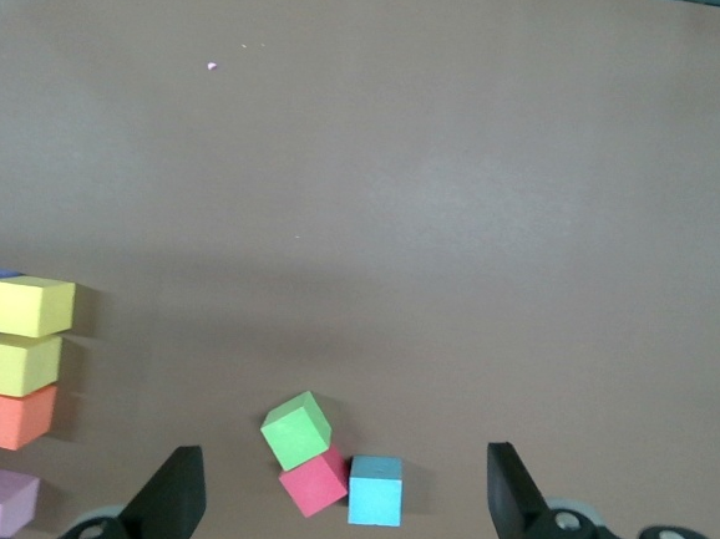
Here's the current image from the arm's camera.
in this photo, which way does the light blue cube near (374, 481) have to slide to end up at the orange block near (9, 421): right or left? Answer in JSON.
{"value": "left"}
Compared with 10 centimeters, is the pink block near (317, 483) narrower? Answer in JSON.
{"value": true}
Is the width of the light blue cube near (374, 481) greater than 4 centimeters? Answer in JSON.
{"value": true}
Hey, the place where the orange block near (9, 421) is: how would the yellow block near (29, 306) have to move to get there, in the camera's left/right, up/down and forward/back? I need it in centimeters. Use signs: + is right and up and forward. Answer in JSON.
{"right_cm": -3.6, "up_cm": -13.7, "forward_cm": 1.7}
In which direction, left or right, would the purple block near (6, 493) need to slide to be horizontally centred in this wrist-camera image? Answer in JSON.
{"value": "right"}
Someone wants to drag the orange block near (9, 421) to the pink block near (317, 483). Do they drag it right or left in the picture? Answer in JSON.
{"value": "right"}
